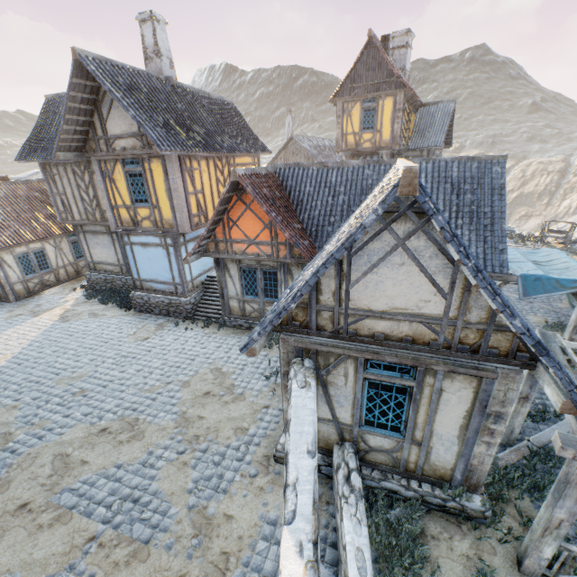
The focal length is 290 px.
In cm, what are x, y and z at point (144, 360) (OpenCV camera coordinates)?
(-535, 266, 1073)

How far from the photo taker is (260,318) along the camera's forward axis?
12102mm

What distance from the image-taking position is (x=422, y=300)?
473 centimetres

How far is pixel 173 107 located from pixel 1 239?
11887 millimetres

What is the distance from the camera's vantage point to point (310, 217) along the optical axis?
10344 mm

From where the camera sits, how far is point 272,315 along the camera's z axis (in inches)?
197

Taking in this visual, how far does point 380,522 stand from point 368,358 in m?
3.19

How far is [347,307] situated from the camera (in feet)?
17.0

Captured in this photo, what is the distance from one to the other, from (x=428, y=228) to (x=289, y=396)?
3440 mm

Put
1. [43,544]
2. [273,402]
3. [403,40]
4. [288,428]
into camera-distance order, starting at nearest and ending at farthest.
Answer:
[288,428], [43,544], [273,402], [403,40]

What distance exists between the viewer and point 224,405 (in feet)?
28.2

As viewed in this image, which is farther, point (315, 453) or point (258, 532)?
point (258, 532)

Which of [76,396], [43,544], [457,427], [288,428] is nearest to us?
[288,428]

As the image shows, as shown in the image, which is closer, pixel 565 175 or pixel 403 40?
pixel 403 40

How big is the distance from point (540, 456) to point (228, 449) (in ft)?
24.0

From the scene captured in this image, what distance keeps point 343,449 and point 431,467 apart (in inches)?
68.6

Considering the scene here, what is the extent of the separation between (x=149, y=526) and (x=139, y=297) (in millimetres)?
10100

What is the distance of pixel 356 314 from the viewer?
5.17 meters

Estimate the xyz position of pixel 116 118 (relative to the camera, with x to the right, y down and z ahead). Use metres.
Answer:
(-6.42, -6.35, 10.78)

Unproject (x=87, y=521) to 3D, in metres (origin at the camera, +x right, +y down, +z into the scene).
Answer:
(-4.12, 4.77, 5.90)

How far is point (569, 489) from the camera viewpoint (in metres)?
3.99

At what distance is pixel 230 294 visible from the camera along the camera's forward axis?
39.7 ft

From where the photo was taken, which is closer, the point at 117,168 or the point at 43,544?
the point at 43,544
